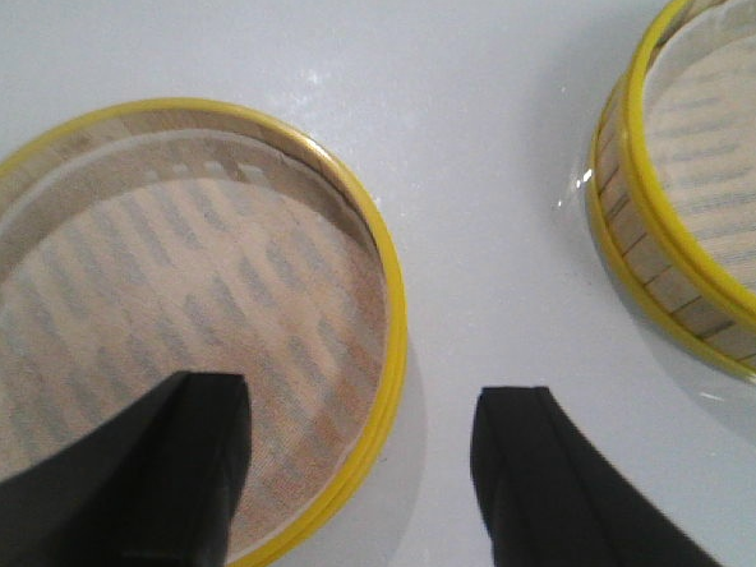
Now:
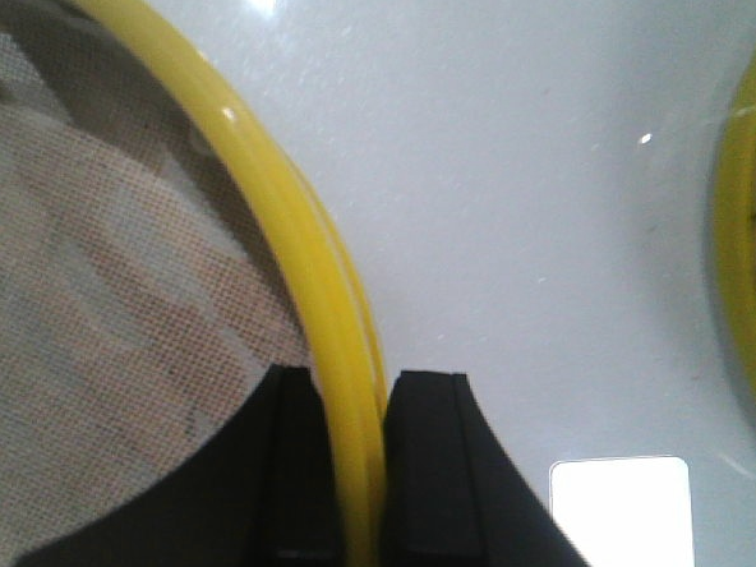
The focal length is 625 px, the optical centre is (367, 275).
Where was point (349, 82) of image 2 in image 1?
[389, 140]
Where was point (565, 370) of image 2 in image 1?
[514, 278]
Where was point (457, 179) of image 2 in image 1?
[448, 183]
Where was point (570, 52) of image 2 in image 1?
[504, 119]
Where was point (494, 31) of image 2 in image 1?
[464, 111]
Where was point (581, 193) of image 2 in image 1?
[516, 187]
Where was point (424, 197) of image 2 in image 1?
[431, 193]
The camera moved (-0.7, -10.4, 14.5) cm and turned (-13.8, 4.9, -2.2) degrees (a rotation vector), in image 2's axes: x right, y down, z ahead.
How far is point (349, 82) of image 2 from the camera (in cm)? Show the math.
Match in image 1: (389, 140)
Lens distortion: small
With the camera's turn undone = (389, 140) rotated by (13.8, -4.9, 2.2) degrees = (344, -30)
Parallax in y = -30 − 82 = -112 px
Pixels from centre = -30 − 275 = -305 px
Depth = (focal length × move down − pixels from centre × move ahead) ÷ parallax = (625 × (-10.4) − (-305) × 14.5) ÷ (-112) = (-6500 − (-4422.5)) ÷ (-112) = -2077.5 ÷ (-112) = 18.5 cm
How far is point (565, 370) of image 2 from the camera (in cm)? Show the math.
Match in image 1: (514, 278)
Lens distortion: small
With the camera's turn undone = (514, 278) rotated by (13.8, -4.9, 2.2) degrees = (464, 131)
Parallax in y = 131 − 370 = -239 px
Pixels from centre = 131 − 275 = -144 px
Depth = (focal length × move down − pixels from centre × move ahead) ÷ parallax = (625 × (-10.4) − (-144) × 14.5) ÷ (-239) = (-6500 − (-2088)) ÷ (-239) = -4412 ÷ (-239) = 18.5 cm
